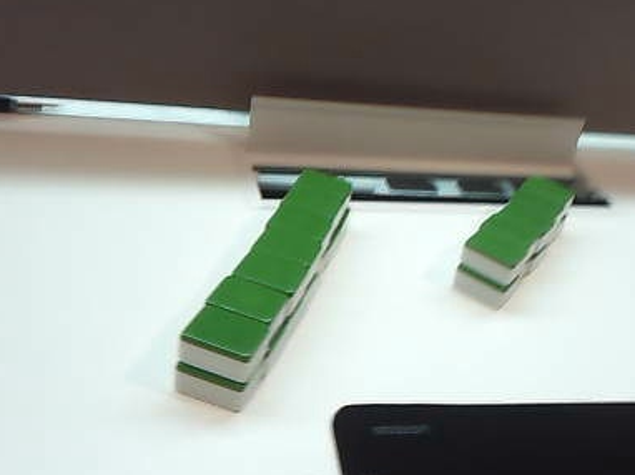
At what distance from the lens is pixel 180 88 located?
727mm

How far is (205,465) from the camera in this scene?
1.404 feet

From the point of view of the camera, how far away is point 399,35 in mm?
730

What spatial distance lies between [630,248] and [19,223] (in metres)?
0.53

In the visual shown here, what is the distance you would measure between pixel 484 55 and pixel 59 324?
486mm

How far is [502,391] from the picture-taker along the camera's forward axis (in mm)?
509

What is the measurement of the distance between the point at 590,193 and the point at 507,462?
418 millimetres

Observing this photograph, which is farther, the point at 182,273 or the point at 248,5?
the point at 248,5

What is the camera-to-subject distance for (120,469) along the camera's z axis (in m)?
0.42

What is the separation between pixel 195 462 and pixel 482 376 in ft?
0.67

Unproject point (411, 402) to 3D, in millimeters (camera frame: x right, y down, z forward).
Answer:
(61, 108, 489)

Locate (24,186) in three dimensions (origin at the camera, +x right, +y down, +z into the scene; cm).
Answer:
(-23.0, -4.1, 63.0)

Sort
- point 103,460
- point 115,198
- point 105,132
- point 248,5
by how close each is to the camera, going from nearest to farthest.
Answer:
1. point 103,460
2. point 115,198
3. point 248,5
4. point 105,132

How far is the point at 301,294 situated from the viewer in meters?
0.52

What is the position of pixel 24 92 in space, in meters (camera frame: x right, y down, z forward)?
(-0.258, -0.129, 0.704)

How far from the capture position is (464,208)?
0.71 m

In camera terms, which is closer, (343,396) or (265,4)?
(343,396)

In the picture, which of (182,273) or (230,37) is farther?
(230,37)

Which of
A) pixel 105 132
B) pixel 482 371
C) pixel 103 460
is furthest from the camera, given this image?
pixel 105 132

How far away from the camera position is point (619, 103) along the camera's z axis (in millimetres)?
835

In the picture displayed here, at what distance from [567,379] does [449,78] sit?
0.36m

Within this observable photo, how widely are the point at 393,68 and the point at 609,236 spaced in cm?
27.2

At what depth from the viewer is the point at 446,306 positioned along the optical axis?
1.907 feet
